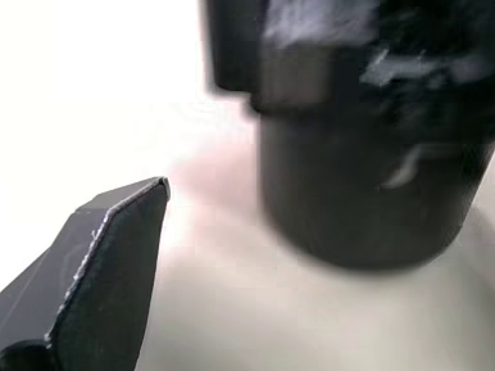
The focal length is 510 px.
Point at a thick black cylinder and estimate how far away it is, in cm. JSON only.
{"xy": [369, 199], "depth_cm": 8.8}
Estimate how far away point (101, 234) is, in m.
0.071
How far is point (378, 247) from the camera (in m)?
0.098
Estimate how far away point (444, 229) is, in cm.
10.0
